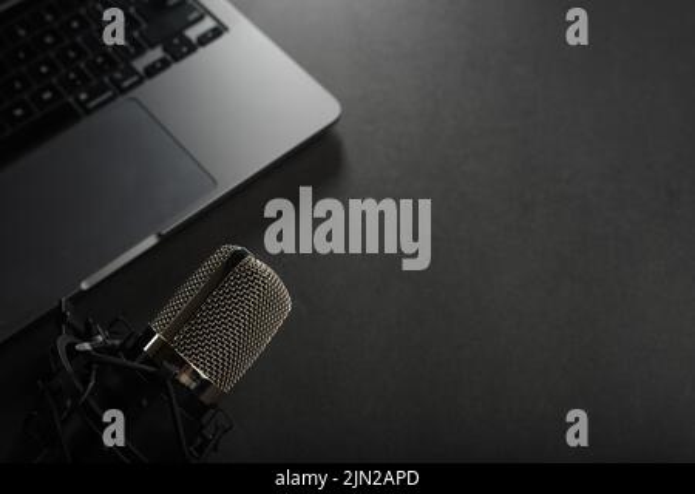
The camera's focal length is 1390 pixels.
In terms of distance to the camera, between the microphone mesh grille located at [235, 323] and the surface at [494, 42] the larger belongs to the surface at [494, 42].
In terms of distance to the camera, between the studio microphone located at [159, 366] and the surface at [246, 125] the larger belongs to the surface at [246, 125].
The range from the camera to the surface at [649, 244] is 0.815 m.
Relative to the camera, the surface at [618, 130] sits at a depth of 0.851 m.
